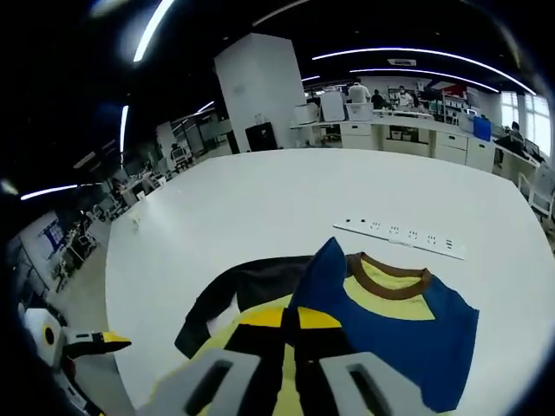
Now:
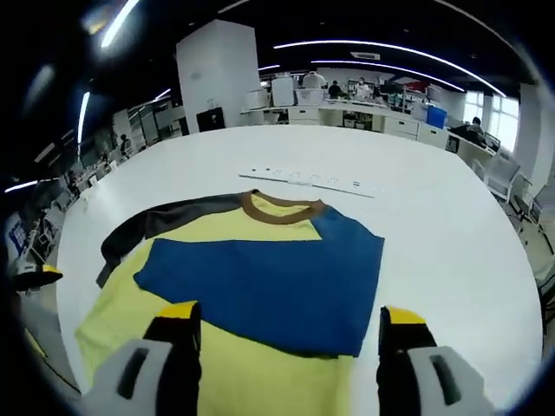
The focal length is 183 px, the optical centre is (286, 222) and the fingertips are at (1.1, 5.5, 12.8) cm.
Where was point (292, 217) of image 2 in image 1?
[406, 292]
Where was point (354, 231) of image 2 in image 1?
[456, 305]
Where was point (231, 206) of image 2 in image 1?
[341, 273]
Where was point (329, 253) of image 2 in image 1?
[440, 334]
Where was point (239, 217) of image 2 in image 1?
[352, 287]
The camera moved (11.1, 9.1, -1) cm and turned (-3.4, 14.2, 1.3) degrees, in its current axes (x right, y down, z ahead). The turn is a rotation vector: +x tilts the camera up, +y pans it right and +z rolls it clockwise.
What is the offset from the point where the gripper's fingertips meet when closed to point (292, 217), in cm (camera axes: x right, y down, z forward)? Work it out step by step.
Same point in image 1: (406, 292)
Lens distortion: too large to triangulate
Depth by eye ≈ 26.2 cm
Right of the camera = (x - centre x) * depth / focal length = (292 - 286) * 26.2 / 183 = 0.9 cm
Down from the camera = (y - centre y) * depth / focal length = (217 - 222) * 26.2 / 183 = -0.7 cm
Offset = (right, down, depth) - fingertips = (0.9, -0.7, 26.2) - (1.1, 5.5, 12.8) = (-0.2, -6.2, 13.4) cm
Between the fingers? no
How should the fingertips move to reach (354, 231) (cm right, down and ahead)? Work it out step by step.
Same point in image 1: (456, 305)
Lens distortion: too large to triangulate
Depth by eye ≈ 23.0 cm
Right of the camera ≈ 8.9 cm
Down from the camera ≈ 1.3 cm
Offset = (right, down, depth) - fingertips = (8.9, 1.3, 23.0) - (1.1, 5.5, 12.8) = (7.8, -4.2, 10.2) cm
Between the fingers? no
